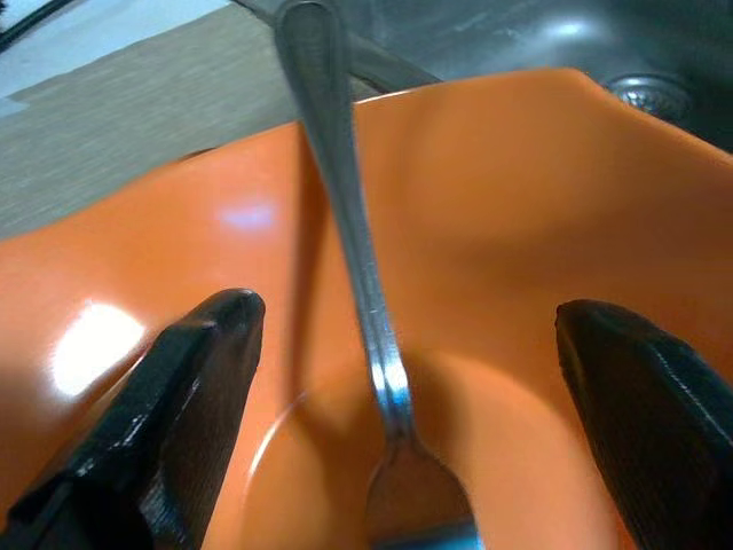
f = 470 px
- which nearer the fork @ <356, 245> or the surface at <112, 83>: The fork @ <356, 245>
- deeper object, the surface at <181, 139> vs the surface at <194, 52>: The surface at <194, 52>
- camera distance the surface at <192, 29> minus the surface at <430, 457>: 18.2 cm
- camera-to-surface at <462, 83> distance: 12.1 cm
